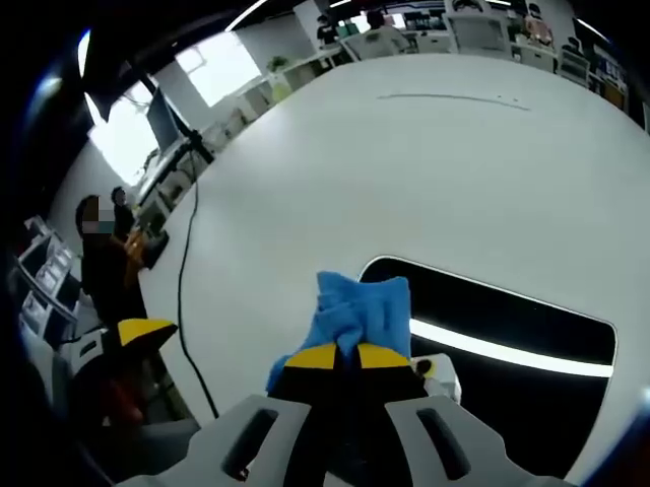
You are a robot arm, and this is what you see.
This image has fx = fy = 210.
> Looking at this photo, what's the depth of pixel 432,340?
11.6 centimeters
> Compute the norm of the vector from pixel 228,89 to pixel 451,250.
517.4 centimeters
> Would you say pixel 210,137 or pixel 302,360 is farther from the camera?
Pixel 210,137
> Estimate the distance from the camera to pixel 451,250.
14.7 centimeters
> What's the z-distance of pixel 228,89 from the camera?
322.1 centimeters
> Any idea how far pixel 302,360 is from pixel 364,284?
5.9 centimeters
